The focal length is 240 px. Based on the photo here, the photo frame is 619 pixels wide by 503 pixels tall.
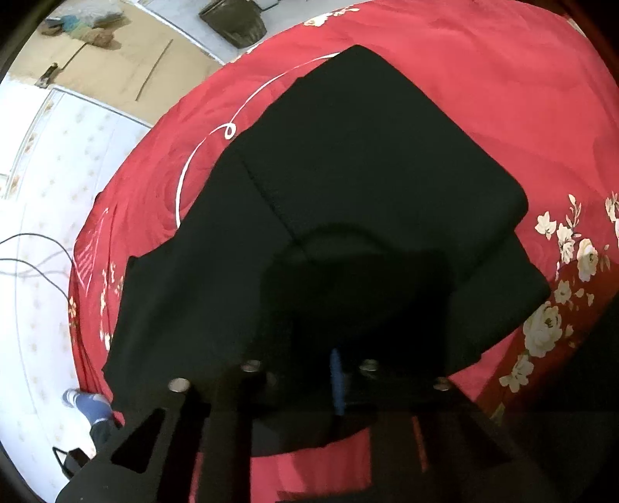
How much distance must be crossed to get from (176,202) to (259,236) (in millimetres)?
140

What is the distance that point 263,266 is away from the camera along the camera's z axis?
136 millimetres

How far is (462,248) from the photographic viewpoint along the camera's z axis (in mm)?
90

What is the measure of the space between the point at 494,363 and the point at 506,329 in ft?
0.074

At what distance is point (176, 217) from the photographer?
0.697 ft

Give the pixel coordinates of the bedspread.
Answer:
(483, 77)

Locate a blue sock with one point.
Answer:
[89, 404]

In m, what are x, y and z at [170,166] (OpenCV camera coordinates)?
(-0.164, -0.111, 0.233)

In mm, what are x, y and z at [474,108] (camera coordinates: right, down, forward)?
(103, -94, 97)

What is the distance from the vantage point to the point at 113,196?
0.404 meters

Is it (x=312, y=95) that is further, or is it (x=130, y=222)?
(x=130, y=222)

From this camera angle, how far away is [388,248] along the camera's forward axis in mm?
106

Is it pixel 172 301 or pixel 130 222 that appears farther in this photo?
pixel 130 222

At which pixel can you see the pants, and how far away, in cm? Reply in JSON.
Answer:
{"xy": [348, 174], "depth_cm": 11.5}

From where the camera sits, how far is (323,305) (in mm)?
114

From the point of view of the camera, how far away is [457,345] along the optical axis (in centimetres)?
9.0

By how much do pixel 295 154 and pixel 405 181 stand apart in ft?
0.212

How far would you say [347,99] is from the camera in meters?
0.120

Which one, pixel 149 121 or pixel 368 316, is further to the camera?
pixel 149 121

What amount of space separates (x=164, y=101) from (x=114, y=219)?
877mm
